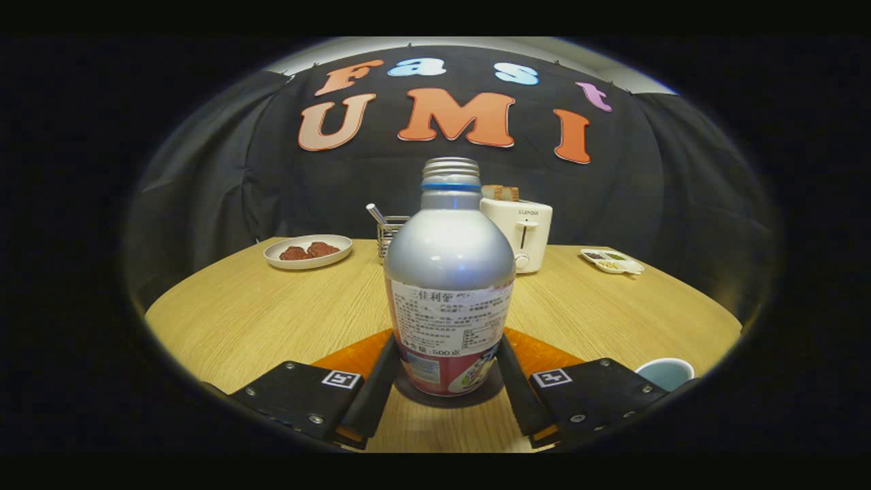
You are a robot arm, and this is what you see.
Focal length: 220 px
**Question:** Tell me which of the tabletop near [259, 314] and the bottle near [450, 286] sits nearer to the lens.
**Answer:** bottle

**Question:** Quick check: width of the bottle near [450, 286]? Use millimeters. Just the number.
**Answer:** 63

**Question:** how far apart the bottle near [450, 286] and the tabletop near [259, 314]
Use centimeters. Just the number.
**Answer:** 31.1

